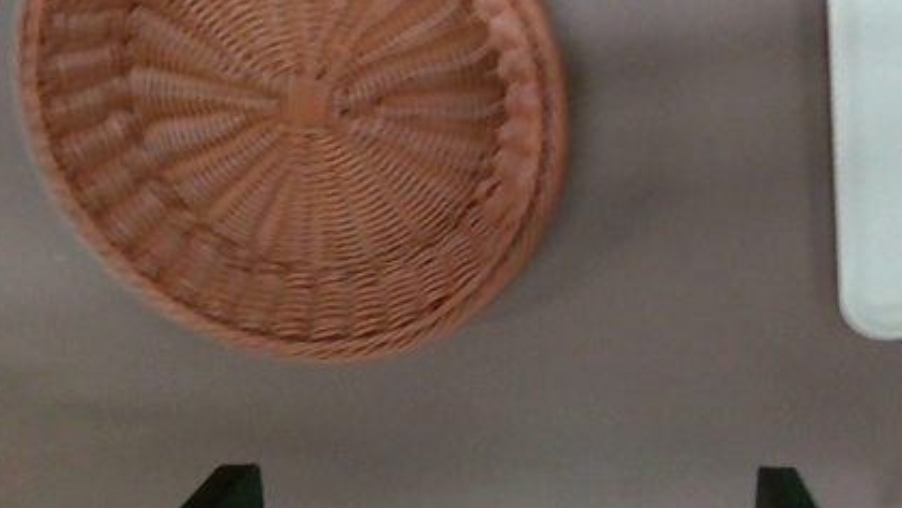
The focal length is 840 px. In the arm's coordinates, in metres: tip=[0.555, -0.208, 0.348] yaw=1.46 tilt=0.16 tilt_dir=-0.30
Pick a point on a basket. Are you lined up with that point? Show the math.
Basket: at (293, 80)
Where the gripper would land: (567, 134)
Error right in the image ≈ -0.157 m
Error up in the image ≈ 0.023 m
Image right, in the arm's axes = (cos(yaw), sin(yaw)) = (cos(1.46), sin(1.46)) = (0.111, 0.994)
Image up, in the arm's axes = (-sin(yaw), cos(yaw)) = (-0.994, 0.111)
Move = error right * image right + error up * image up = -0.157 * (0.111, 0.994) + 0.023 * (-0.994, 0.111) = (-0.040, -0.154) m
New position = tip + move = (0.555, -0.208) + (-0.040, -0.154) = (0.515, -0.362) m
Length of the move = sqrt((-0.040)^2 + (-0.154)^2) = 0.159 m
Lined up (within 0.02 m)? 0.159 >= 0.02, so no
